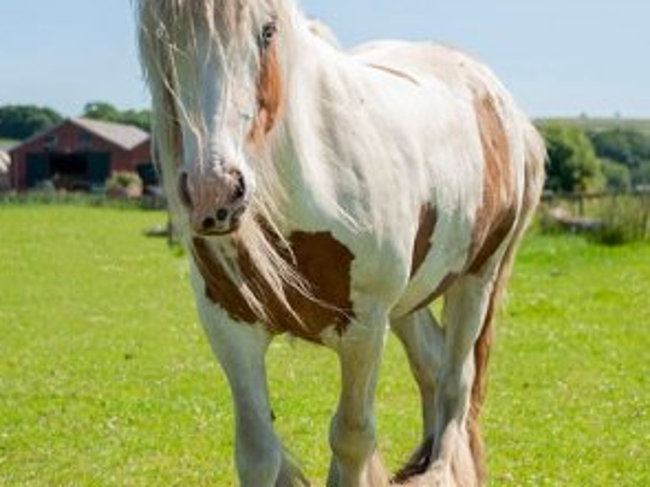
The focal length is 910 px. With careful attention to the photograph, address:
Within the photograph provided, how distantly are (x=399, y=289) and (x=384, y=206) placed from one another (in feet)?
1.59

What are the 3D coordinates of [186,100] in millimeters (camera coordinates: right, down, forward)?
(-574, -591, 3743)

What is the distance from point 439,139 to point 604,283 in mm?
13578

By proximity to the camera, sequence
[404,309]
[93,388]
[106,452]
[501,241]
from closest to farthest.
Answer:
1. [404,309]
2. [501,241]
3. [106,452]
4. [93,388]

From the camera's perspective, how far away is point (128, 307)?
1623cm

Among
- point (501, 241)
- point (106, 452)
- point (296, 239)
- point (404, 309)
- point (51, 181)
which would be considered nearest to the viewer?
point (296, 239)

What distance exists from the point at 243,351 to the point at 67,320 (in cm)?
1085

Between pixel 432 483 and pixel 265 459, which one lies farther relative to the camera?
pixel 432 483

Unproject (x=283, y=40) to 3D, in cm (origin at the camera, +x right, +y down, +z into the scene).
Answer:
(-19, -91, 410)

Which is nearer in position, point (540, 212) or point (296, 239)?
point (296, 239)

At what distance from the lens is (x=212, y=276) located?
440cm

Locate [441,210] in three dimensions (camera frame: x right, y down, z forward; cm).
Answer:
(67, -19, 527)

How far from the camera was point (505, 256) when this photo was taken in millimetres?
6801

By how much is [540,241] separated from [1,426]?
18613 mm

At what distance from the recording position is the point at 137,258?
2512cm

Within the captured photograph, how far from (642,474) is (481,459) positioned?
1.59 m

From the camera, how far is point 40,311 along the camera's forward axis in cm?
1561

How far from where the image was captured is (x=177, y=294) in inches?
717

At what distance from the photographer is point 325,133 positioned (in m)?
4.54

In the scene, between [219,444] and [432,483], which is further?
[219,444]

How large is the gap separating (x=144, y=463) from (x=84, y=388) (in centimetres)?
288

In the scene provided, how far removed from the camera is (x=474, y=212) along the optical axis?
5.70m

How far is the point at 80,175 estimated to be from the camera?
2896 inches
